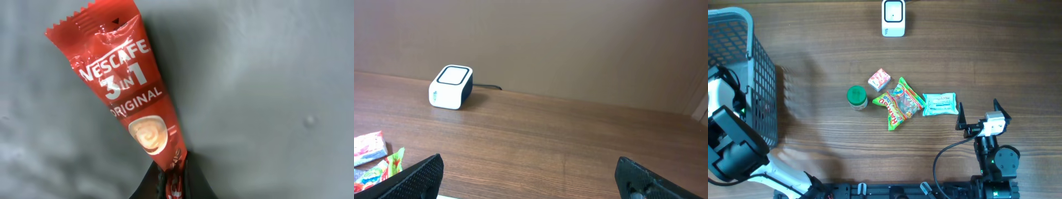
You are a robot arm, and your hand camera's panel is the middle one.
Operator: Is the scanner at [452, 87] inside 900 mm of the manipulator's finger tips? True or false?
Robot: true
